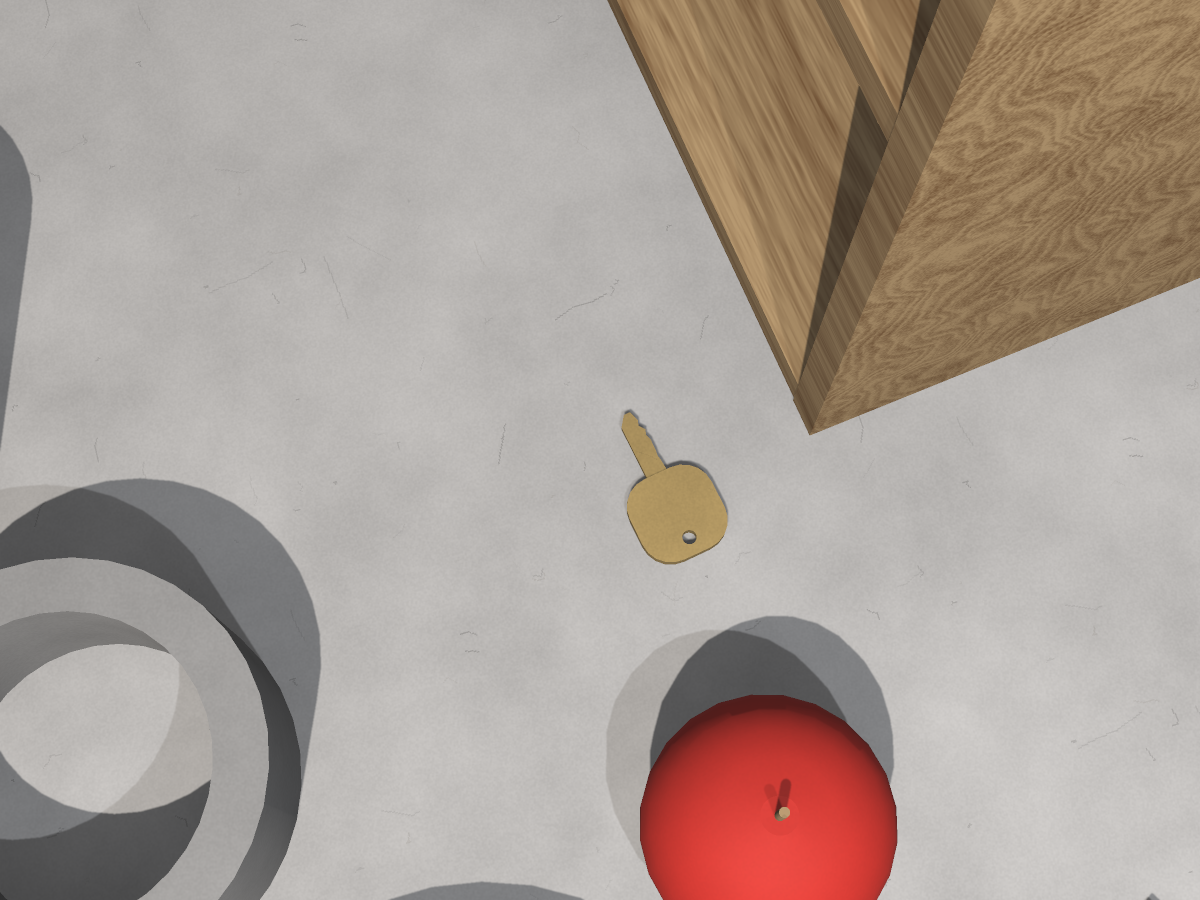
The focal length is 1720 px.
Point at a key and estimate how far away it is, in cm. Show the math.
Position in the image: (671, 503)
Edge pixels: (627, 414), (697, 555)
Apparent size = sqrt((697 - 627)**2 + (555 - 414)**2) = 157 px
Real size ~ 4.5 cm
Depth = focal length * real size / apparent size = 1720 * 4.5 / 157 = 49.3 cm
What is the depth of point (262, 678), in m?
0.44
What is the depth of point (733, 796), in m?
0.40
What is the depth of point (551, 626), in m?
0.47
